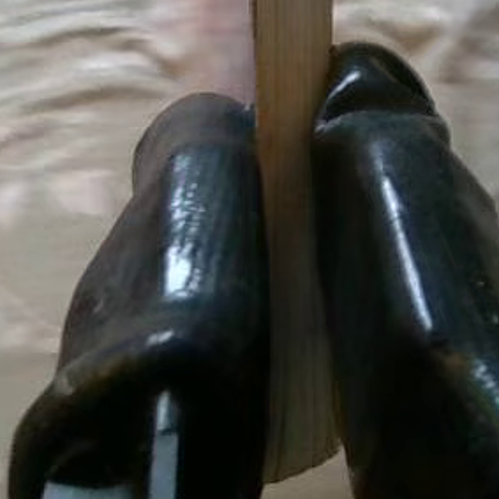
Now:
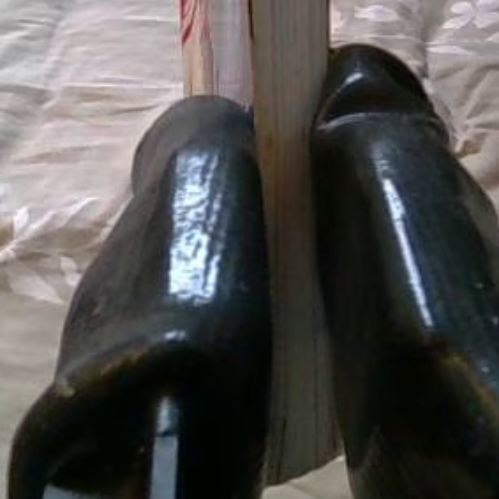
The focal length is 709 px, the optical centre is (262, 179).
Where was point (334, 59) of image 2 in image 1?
on the gripper
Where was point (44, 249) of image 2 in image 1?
[474, 36]
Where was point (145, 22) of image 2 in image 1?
out of view
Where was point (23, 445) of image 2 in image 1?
on the gripper
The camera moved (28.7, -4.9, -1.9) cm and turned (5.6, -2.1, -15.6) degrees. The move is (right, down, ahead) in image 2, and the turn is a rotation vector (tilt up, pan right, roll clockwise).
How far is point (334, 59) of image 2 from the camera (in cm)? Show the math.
In image 1: it moves with the camera, so can't triangulate
Estimated depth: about 8.6 cm
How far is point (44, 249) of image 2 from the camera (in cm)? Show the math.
In image 1: (474, 36)
Lens distortion: small
With the camera's turn undone = (474, 36) rotated by (-5.6, 2.1, 15.6) degrees = (521, 170)
Disparity in x = 521 - 44 = 477 px
Pixels from centre = 521 - 262 = 259 px
Depth = (focal length * move right - pixels from centre * move ahead) / disparity = (709 * 28.7 - 259 * (-1.9)) / 477 = (20348.3 - (-492.1)) / 477 = 20840.4 / 477 = 43.7 cm
